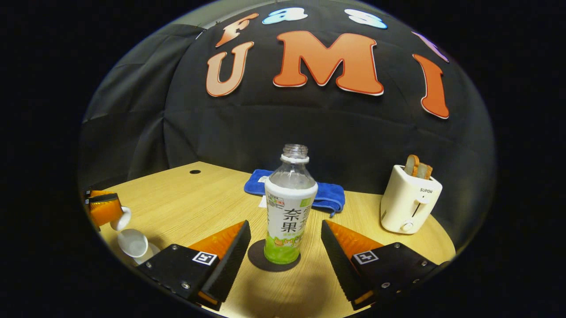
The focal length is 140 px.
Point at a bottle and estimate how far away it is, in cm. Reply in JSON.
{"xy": [292, 187], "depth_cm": 13.2}
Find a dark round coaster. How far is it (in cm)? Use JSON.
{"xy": [256, 256], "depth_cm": 19.1}
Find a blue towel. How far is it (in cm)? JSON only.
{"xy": [329, 199], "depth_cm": 35.8}
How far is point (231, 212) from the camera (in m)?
0.33
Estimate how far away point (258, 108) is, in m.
0.45
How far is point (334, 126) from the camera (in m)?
0.39
